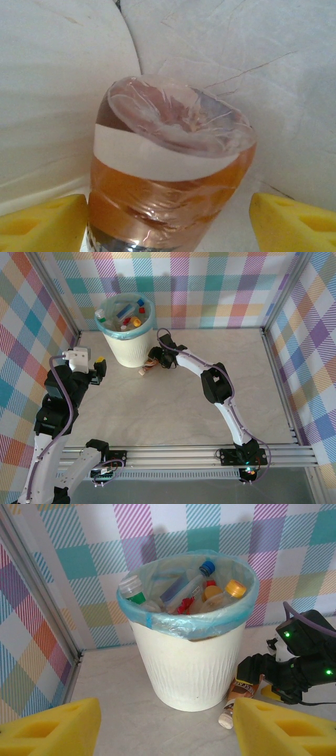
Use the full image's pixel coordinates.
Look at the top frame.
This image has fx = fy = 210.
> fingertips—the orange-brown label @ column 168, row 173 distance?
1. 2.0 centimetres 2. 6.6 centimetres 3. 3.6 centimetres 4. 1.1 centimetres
3
